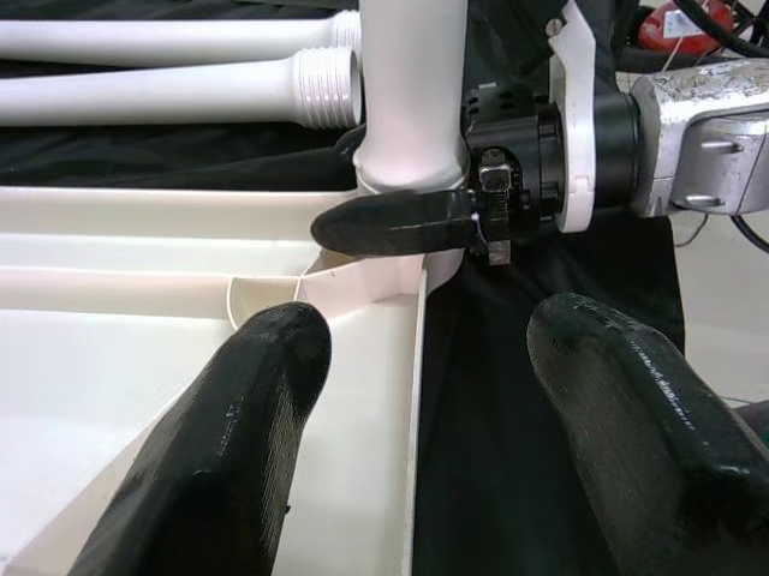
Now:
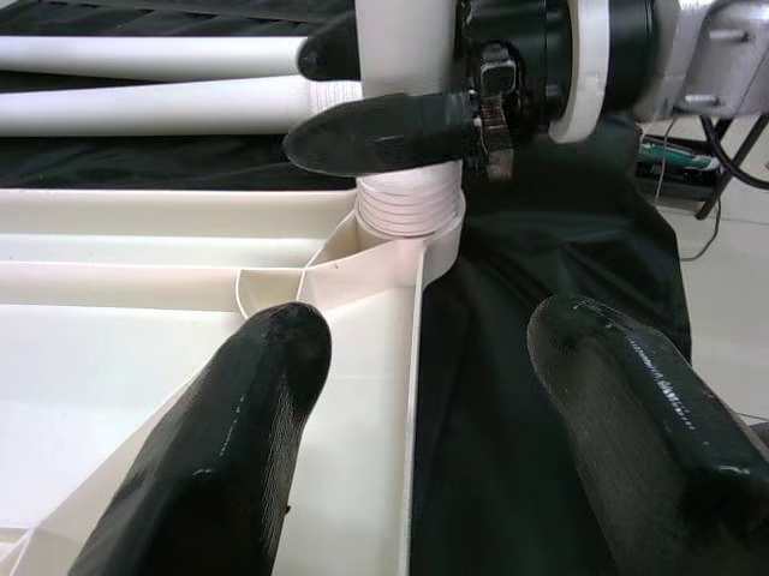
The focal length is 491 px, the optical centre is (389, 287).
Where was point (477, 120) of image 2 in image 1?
moved
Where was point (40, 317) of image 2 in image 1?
[15, 324]
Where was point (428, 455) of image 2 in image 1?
[429, 465]
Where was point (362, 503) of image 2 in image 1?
[361, 519]
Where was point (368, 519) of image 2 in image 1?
[368, 536]
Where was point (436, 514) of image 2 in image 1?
[439, 528]
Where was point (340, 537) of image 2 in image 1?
[339, 556]
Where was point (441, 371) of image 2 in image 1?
[440, 375]
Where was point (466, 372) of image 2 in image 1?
[467, 376]
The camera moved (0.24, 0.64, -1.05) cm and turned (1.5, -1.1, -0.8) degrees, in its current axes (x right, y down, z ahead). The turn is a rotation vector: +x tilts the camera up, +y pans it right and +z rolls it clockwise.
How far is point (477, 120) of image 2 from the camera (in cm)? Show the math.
Same point in image 1: it moved, so can't triangulate
Depth ≈ 15.2 cm
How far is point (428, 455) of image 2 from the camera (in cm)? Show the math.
Same point in image 1: (429, 465)
Lens distortion: small
With the camera's turn undone = (429, 465) rotated by (-1.5, 1.1, 0.8) degrees = (436, 481)
Parallax in y = 481 - 455 = 26 px
Pixels from centre = 481 - 287 = 194 px
Depth = (focal length × move down - pixels from centre × move ahead) / parallax = (491 × 0.64 - 194 × (-1.05)) / 26 = (314.24 - (-203.7)) / 26 = 517.94 / 26 = 19.9 cm
